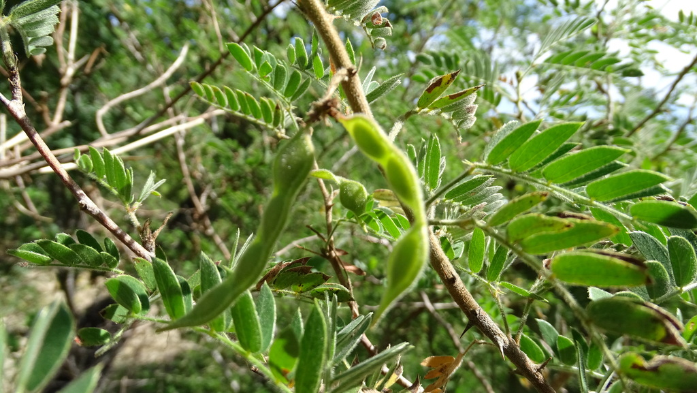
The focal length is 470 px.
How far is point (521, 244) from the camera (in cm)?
10.4
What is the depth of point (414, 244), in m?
0.08
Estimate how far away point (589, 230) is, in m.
0.10
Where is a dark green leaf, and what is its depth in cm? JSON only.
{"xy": [597, 270], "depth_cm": 9.6}
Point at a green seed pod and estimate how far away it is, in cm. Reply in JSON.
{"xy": [266, 235], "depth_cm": 9.1}
